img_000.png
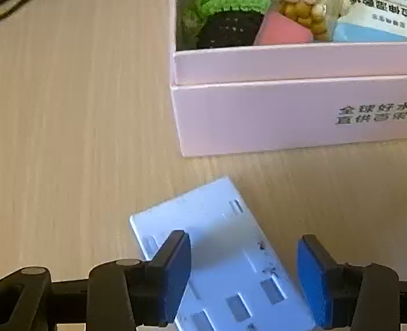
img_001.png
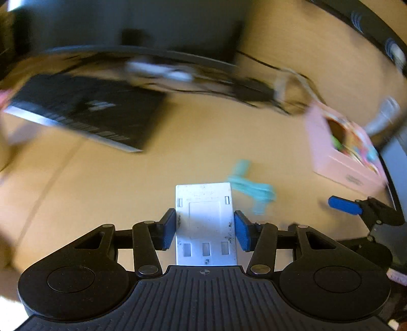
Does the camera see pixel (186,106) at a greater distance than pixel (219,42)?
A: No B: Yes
B

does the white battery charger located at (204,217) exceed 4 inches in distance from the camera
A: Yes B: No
A

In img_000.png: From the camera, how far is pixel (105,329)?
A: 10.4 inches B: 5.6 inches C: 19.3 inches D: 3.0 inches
D

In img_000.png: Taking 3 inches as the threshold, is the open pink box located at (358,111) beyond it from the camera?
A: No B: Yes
B

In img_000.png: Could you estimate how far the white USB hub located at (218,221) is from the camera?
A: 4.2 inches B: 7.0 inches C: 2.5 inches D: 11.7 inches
B

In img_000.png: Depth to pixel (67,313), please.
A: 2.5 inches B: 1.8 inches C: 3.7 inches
C

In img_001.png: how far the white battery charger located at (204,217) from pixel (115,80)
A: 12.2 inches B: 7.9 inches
A

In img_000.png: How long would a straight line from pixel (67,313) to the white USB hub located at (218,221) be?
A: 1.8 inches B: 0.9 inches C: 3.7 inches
C

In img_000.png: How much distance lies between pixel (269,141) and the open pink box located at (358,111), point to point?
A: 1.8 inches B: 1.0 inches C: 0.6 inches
A

